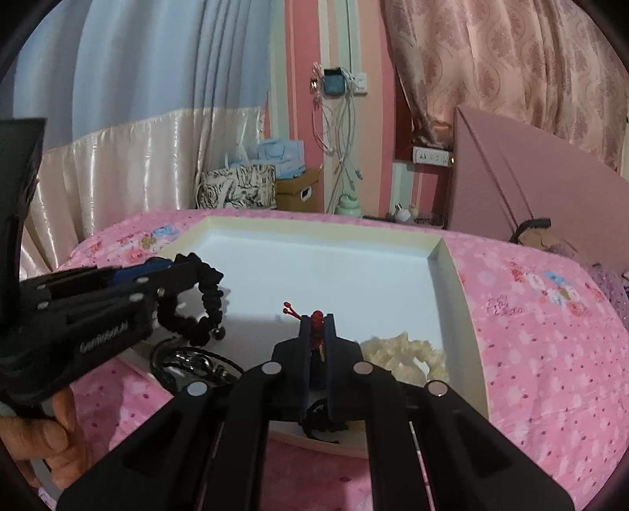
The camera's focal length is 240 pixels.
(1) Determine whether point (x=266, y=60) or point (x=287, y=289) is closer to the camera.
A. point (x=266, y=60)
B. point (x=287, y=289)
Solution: B
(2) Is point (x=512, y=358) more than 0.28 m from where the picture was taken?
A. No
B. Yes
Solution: A
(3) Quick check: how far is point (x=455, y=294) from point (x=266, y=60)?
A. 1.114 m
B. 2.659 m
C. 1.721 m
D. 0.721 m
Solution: A
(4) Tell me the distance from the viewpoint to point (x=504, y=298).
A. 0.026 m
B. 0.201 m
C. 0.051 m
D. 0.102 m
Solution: B
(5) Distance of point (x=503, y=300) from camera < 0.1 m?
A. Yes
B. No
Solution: B
